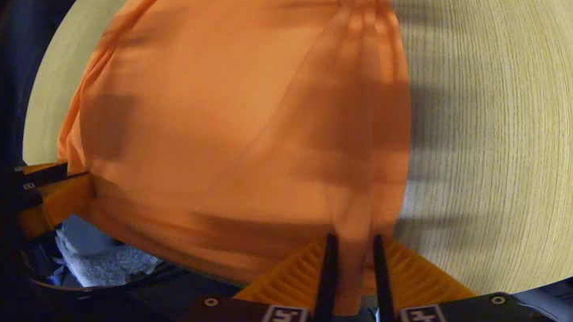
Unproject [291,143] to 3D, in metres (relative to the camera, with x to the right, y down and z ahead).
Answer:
(0.002, -0.011, 0.137)

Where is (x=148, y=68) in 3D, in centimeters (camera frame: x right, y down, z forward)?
(-11.3, -7.4, 16.7)

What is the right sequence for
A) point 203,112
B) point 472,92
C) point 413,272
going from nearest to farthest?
1. point 413,272
2. point 472,92
3. point 203,112

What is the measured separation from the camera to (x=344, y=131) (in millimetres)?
129

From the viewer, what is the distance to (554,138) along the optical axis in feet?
0.31

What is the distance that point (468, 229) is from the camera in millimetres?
113

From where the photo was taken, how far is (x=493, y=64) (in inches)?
4.32

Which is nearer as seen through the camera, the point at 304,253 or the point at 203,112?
the point at 304,253

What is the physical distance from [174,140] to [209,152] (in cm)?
3.0

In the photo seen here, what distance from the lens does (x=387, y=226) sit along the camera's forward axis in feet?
0.40

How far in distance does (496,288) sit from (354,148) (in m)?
0.14

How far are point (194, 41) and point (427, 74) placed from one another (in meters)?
0.16

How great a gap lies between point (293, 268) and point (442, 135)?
0.11 m

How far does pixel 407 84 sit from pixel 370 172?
5.8 cm

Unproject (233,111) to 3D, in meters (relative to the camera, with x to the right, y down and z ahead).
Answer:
(-0.032, -0.032, 0.146)

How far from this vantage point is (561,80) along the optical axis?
91 millimetres

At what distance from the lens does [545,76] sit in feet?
0.32

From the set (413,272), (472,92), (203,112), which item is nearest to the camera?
(413,272)

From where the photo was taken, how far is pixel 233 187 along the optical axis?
144mm

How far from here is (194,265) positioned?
0.15 meters

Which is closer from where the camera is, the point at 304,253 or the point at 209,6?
the point at 304,253

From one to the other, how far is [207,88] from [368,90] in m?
0.10

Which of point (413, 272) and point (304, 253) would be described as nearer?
point (413, 272)
